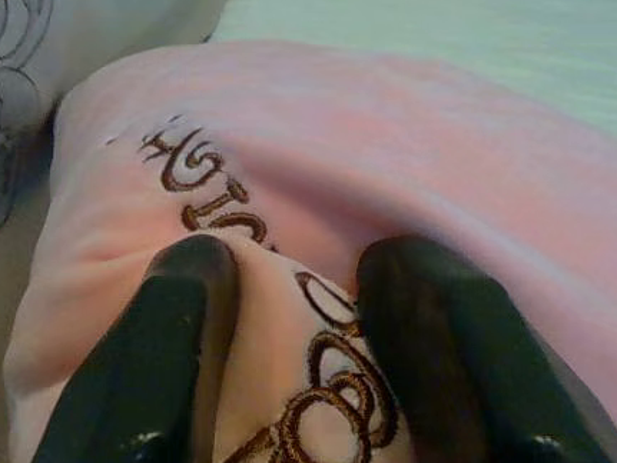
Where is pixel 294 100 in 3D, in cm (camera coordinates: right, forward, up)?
(-0.4, 16.1, 3.6)

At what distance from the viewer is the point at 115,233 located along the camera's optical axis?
12.1 centimetres

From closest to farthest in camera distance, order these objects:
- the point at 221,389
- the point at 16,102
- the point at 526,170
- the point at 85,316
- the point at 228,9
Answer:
the point at 221,389
the point at 85,316
the point at 526,170
the point at 16,102
the point at 228,9

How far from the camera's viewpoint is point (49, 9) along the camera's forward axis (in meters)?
0.268

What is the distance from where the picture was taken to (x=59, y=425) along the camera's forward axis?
0.194ft

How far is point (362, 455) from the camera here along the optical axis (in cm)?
8.4

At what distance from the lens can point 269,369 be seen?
8.8 cm

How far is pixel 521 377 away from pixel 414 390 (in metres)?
0.020

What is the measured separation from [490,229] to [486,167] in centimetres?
3.9

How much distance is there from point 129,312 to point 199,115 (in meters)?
0.082

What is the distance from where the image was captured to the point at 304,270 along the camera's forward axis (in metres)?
0.102

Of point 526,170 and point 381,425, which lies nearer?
point 381,425

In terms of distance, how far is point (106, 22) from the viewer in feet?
1.129

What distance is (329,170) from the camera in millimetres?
119

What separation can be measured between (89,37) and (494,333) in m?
0.312

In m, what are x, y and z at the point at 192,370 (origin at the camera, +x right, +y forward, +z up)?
(-0.013, 0.065, -0.016)

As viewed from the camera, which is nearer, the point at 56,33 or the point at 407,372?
the point at 407,372

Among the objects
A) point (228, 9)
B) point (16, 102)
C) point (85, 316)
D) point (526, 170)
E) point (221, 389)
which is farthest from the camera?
point (228, 9)

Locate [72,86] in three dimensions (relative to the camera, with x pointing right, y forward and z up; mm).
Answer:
(-124, 293, 76)

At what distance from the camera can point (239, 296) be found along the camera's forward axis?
0.310 feet

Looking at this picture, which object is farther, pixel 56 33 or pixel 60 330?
pixel 56 33

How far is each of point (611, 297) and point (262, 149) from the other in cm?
7.3
